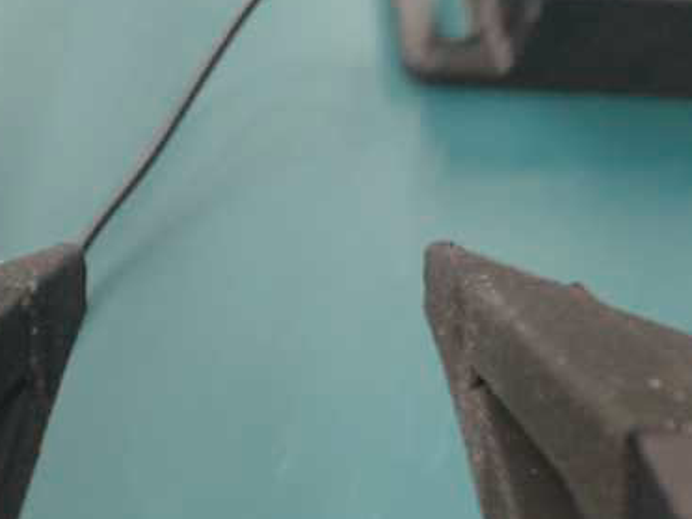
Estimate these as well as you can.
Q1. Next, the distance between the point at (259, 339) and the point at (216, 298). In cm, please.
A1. approx. 1.7 cm

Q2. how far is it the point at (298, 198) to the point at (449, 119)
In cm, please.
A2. approx. 5.8 cm

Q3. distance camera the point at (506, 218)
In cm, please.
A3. approx. 36.2 cm

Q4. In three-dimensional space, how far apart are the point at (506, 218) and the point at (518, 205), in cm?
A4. approx. 0.6 cm

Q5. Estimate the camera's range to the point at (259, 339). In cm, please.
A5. approx. 32.9 cm

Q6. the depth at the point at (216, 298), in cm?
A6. approx. 33.4 cm

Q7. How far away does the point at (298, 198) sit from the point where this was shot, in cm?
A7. approx. 35.8 cm

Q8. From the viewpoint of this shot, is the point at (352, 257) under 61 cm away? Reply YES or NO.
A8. YES

